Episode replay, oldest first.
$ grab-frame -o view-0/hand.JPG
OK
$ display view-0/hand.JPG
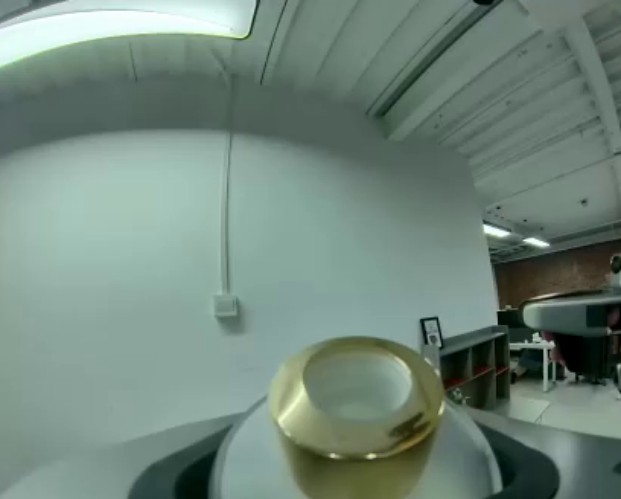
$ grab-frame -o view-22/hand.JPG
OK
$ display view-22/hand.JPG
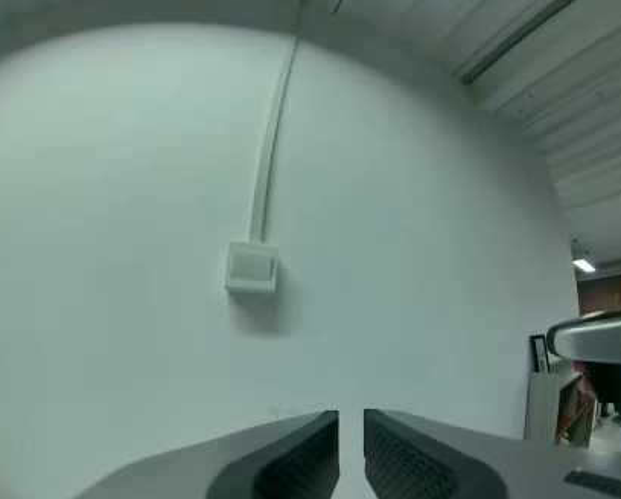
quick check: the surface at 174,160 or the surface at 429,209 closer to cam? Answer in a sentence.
The surface at 174,160 is nearer the lens.

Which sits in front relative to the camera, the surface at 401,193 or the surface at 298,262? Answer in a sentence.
The surface at 298,262 is nearer.

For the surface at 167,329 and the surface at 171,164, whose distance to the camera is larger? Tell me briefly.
Looks like the surface at 171,164.

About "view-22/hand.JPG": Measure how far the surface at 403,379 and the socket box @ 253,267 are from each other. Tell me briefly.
About 40 cm, straight-line.

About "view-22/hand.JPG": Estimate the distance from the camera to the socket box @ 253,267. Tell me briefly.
39 cm from the camera.

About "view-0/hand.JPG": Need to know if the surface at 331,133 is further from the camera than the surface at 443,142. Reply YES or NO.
NO

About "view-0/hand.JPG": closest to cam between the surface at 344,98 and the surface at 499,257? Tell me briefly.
the surface at 344,98

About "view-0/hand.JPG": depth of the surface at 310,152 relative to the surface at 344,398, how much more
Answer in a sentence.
That's about 116 cm.

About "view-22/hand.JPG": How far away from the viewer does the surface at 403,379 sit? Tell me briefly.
Somewhere near 43 cm.

